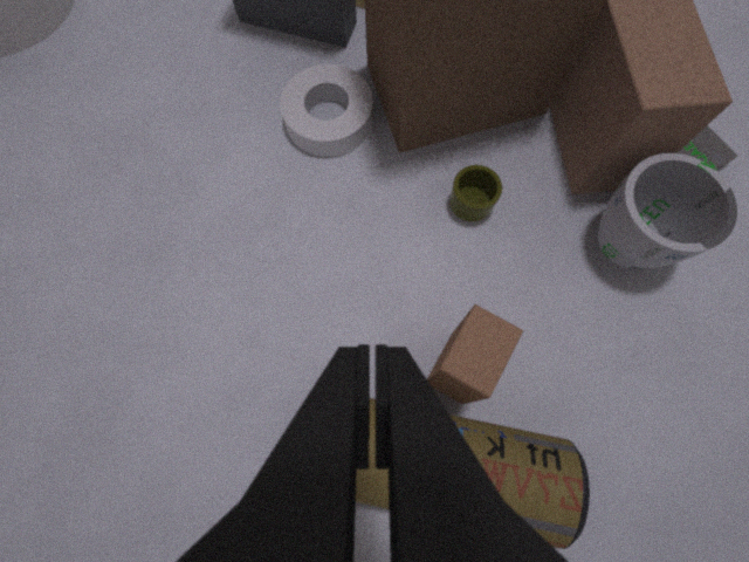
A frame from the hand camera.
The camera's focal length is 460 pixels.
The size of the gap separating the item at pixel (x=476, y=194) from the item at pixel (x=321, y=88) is 7.5 cm.
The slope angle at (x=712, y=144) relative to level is 0°.
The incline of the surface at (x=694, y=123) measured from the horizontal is 90°.
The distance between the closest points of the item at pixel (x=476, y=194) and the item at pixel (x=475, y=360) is 7.8 cm.
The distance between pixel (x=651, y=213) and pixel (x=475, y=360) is 18.6 cm.
